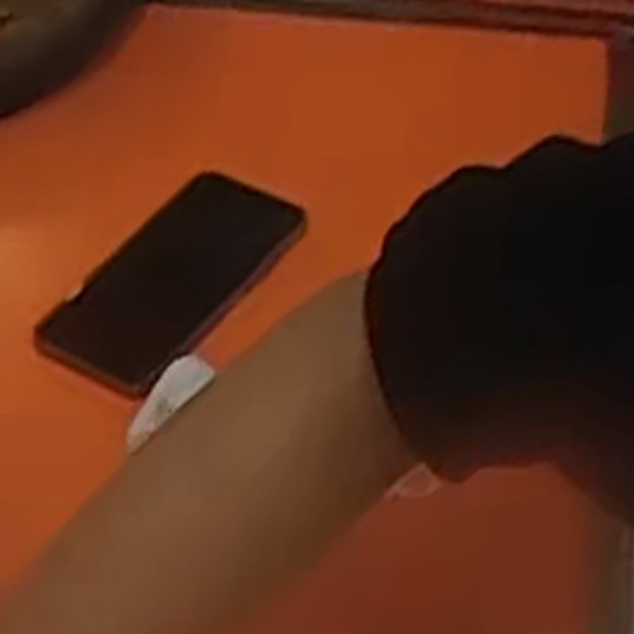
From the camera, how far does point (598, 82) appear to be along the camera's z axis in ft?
3.54

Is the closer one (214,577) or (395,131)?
(214,577)

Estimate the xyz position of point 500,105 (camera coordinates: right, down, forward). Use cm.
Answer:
(12.3, -14.2, 108.5)

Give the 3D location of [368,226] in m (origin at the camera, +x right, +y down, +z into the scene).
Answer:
(0.035, -0.062, 1.101)

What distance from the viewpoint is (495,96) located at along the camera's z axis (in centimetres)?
108.1

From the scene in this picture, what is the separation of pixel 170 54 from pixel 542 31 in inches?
9.62

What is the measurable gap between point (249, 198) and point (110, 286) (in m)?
0.10

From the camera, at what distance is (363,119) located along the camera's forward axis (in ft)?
3.52

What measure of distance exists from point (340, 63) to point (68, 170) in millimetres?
198

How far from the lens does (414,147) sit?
1.09m

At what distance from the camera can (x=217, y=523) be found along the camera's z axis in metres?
0.44

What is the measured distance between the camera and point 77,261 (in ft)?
3.26

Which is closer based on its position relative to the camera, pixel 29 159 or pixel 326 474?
pixel 326 474

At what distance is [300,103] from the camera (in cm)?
106.0

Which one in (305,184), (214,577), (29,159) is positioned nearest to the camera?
(214,577)

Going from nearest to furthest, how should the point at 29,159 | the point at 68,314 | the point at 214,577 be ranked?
the point at 214,577 → the point at 68,314 → the point at 29,159

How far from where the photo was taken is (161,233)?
2.927 feet

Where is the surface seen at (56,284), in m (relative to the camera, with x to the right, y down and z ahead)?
(-0.161, -0.020, 0.985)

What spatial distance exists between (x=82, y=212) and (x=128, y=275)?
0.433ft

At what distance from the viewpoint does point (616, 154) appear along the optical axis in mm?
419

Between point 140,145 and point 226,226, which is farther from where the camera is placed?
point 140,145

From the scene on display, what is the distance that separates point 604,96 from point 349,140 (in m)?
0.17

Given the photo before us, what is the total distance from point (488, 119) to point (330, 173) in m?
0.11
